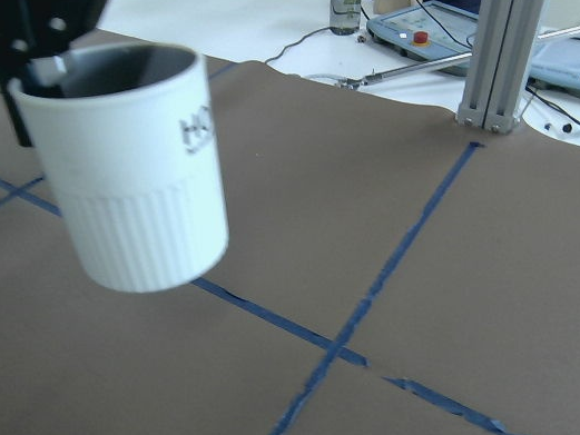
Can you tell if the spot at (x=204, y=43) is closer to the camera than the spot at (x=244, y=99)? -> no
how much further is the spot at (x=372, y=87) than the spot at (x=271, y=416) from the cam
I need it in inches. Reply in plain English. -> My estimate is 24.0 inches.
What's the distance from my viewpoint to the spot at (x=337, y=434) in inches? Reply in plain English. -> 13.4 inches or so.
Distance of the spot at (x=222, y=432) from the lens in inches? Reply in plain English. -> The camera is 13.5 inches from the spot at (x=222, y=432).
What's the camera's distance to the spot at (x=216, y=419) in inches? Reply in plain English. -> It's about 13.8 inches away.
